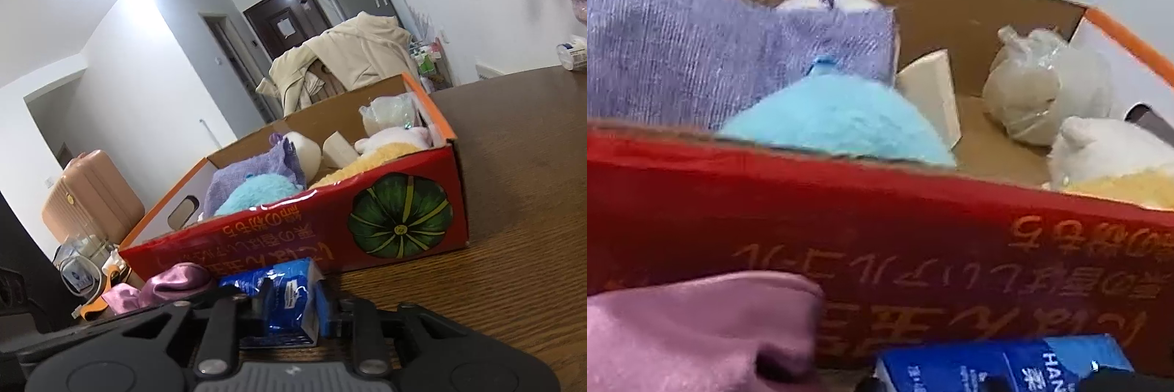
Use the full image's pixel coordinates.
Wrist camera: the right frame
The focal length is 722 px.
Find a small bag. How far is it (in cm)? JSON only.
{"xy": [1042, 83], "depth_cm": 34.9}
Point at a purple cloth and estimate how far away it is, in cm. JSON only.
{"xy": [710, 49], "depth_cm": 24.3}
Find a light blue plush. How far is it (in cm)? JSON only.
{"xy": [844, 126], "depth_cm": 21.3}
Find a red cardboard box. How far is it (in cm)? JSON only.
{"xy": [651, 243], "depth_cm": 14.7}
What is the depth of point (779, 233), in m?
0.156
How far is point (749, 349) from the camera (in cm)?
12.8
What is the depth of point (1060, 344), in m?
0.193
